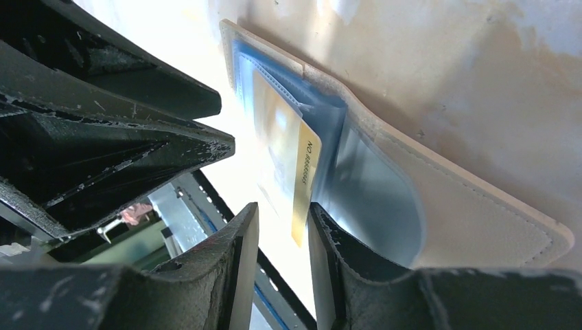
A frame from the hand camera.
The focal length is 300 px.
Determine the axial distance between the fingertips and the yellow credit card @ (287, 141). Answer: 1.1 centimeters forward.
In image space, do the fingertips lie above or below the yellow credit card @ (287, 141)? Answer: Below.
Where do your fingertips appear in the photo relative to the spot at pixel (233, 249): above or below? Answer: Above.
